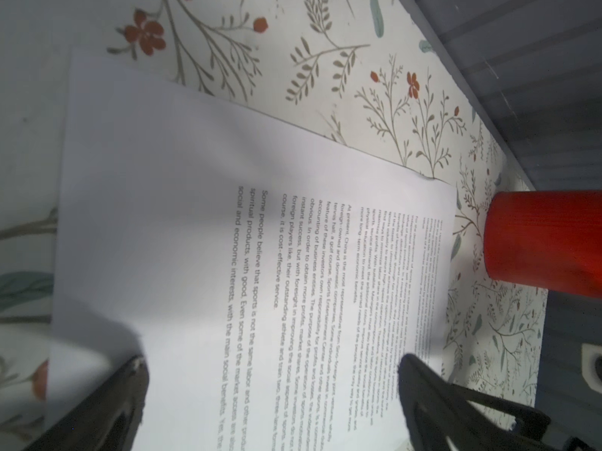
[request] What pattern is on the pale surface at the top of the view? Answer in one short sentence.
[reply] It has a pattern of red flowers, thin stems and leaves.
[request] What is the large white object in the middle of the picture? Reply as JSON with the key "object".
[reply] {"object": "sheet of paper with printed text"}
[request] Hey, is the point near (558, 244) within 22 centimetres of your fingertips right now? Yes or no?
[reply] No
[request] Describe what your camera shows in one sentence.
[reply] A white sheet of printed text lies on a floral-patterned surface, with a red object and a grey ridged surface at the right and two dark gripper fingers at the bottom.
